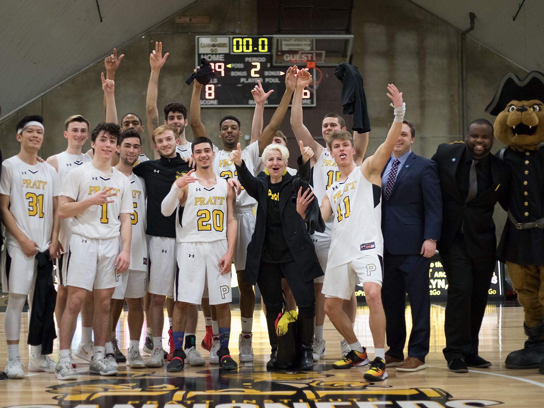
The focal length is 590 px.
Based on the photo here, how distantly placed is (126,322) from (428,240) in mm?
4751

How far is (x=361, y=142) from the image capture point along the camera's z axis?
5.12 meters

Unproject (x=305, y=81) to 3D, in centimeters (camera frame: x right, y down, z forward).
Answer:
(29, -107, 517)

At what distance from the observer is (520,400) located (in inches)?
141

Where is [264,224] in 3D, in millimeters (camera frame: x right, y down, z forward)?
(-58, 168, 4697)

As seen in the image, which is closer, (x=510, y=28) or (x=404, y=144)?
(x=404, y=144)

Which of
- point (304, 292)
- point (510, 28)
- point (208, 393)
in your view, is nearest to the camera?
point (208, 393)

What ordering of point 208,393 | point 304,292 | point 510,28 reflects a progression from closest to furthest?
point 208,393
point 304,292
point 510,28

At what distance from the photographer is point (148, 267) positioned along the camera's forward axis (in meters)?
4.92

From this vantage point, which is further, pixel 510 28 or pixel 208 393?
pixel 510 28

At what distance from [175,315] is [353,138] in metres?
2.39

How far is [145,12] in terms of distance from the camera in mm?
13294

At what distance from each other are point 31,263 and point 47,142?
1012cm

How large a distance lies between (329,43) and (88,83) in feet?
19.6

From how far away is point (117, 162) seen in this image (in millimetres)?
5431

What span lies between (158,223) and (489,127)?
9.10ft

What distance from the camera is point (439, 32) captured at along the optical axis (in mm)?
14688

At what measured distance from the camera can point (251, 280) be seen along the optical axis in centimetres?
467

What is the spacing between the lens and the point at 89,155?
5.41m

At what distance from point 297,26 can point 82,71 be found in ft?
17.3

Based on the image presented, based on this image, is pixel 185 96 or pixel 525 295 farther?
pixel 185 96

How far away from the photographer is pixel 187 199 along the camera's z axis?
4719 millimetres

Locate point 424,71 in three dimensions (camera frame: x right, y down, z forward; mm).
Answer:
(3745, -3265, 14617)
